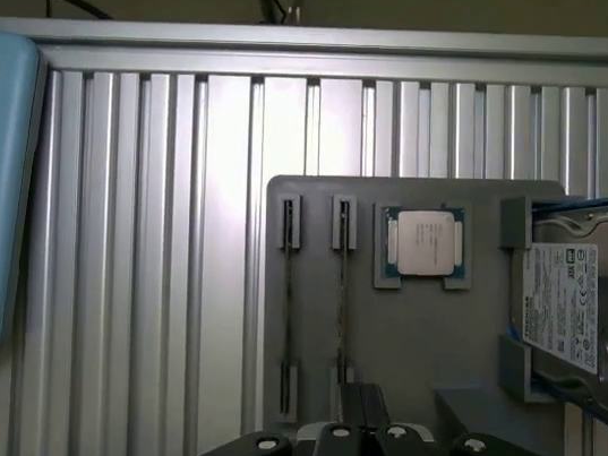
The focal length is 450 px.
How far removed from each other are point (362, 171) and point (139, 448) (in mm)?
245

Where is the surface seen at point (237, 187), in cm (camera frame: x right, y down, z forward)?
(-4.6, -2.9, 31.5)

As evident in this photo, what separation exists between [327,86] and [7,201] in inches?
8.68

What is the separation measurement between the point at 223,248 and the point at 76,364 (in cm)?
12.8

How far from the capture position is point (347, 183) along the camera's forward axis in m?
0.307

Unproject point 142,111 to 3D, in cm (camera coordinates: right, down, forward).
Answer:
(-11.5, -8.3, 32.2)

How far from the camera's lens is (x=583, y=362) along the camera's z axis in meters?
0.211

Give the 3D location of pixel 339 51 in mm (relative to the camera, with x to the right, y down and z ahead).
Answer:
(26, -128, 321)

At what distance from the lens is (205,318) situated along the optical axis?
310 millimetres

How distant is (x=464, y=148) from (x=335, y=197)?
0.346 ft

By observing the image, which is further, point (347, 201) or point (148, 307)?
point (148, 307)

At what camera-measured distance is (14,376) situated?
312 mm

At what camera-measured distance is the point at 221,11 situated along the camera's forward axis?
1.228 m

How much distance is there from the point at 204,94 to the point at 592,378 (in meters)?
0.292

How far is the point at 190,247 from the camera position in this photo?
31.5 centimetres

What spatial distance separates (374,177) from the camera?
30.7 centimetres

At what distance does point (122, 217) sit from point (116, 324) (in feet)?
0.241

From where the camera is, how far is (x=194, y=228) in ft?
1.035

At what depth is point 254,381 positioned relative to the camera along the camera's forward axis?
1.013 ft

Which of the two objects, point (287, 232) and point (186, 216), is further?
point (186, 216)
